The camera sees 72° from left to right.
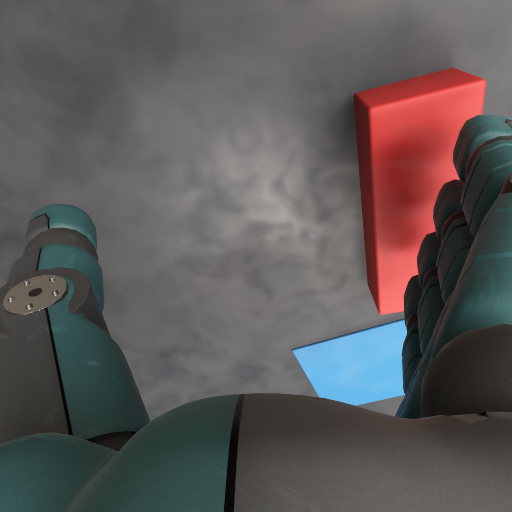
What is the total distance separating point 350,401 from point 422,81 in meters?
0.323

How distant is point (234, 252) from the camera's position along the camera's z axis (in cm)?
26.5

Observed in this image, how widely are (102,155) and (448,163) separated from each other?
0.203 metres

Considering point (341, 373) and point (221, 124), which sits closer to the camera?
point (221, 124)

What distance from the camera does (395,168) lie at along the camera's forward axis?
7.41 inches

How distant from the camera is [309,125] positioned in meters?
0.209

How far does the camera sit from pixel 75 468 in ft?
0.154

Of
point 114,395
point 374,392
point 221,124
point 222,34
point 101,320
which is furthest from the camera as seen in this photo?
point 374,392

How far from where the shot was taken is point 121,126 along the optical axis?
209 millimetres

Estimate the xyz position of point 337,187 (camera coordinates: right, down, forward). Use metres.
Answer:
(0.055, -0.046, 0.233)

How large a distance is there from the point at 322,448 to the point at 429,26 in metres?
0.218

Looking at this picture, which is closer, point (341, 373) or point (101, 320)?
point (101, 320)

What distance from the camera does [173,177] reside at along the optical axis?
22.8cm

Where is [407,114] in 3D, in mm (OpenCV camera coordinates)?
(75, -70, 171)

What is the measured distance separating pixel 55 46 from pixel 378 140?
0.177 meters

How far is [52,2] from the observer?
17.3 cm

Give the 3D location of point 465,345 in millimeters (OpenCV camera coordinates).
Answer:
(31, 13, 51)

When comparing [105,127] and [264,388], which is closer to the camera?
[105,127]

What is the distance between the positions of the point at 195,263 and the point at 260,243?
0.177 feet

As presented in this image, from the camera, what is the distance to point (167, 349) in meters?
0.334

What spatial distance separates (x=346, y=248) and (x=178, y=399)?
0.843 feet

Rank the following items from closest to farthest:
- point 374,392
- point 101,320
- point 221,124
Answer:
1. point 101,320
2. point 221,124
3. point 374,392

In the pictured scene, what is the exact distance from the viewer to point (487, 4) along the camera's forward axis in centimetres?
17.4
